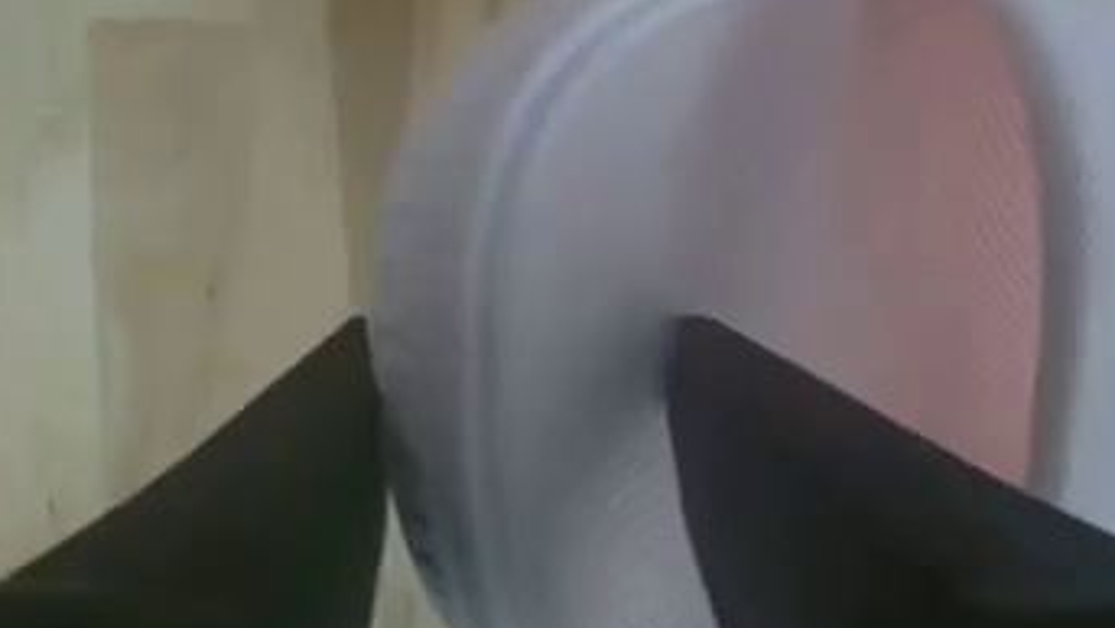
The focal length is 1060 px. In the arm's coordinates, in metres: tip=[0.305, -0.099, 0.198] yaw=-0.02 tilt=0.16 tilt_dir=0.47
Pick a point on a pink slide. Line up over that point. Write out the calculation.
Pink slide: at (1041, 148)
Spot straight below the gripper: (543, 350)
Error right in the picture: about 0.056 m
Error up in the picture: about 0.019 m
Picture right, in the arm's axes = (cos(yaw), sin(yaw)) = (cos(-0.02), sin(-0.02)) = (1.000, -0.020)
Picture up, in the arm's axes = (-sin(yaw), cos(yaw)) = (0.020, 1.000)
Move = error right * picture right + error up * picture up = 0.056 * (1.000, -0.020) + 0.019 * (0.020, 1.000) = (0.056, 0.018) m
Target = tip + move = (0.305, -0.099) + (0.056, 0.018) = (0.361, -0.081) m
Distance to move = sqrt(0.056^2 + 0.018^2) = 0.059 m
Lined up to begin with (within 0.02 m)? 0.059 >= 0.02, so no
